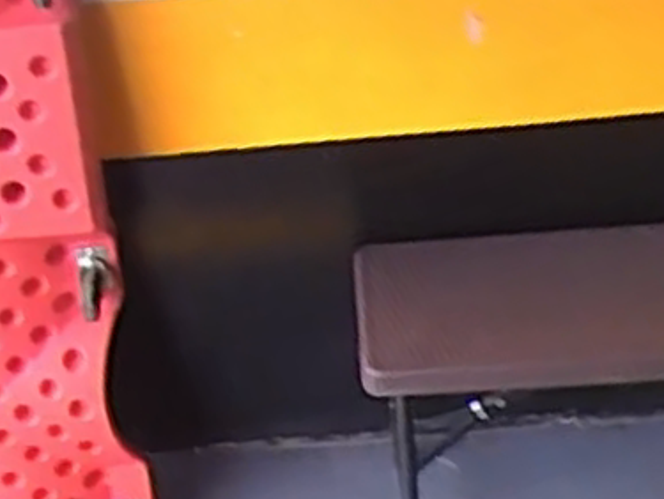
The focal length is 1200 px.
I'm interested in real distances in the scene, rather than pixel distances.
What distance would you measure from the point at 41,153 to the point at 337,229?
0.536m

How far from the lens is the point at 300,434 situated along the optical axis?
1.938 metres

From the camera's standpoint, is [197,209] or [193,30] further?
[197,209]

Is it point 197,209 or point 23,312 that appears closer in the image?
point 23,312

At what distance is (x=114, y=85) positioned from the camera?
1.489m

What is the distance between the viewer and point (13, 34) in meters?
1.350

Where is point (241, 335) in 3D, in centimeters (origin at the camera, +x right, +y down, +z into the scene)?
(-14.2, 13.5, 190.0)

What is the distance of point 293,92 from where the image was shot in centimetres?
153.0

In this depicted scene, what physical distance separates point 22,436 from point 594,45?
3.065 feet

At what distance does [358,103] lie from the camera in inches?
61.46

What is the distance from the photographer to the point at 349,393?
1.920 metres

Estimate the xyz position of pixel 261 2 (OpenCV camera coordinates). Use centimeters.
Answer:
(-8.8, -30.6, 147.6)

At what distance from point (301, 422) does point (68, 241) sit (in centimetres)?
58.4

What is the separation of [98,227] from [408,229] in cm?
48.2

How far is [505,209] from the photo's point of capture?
1.770 metres

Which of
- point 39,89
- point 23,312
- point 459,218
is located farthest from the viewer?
point 459,218

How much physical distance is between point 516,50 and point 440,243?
1.019ft

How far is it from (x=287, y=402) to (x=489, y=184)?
486 millimetres

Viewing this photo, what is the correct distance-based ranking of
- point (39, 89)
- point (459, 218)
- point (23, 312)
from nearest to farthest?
point (39, 89) → point (23, 312) → point (459, 218)

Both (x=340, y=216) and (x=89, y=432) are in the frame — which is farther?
(x=340, y=216)

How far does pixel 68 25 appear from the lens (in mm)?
1414

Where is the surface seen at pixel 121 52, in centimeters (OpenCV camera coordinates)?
(-25.4, -23.8, 143.1)

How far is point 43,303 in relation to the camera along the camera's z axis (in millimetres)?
1544
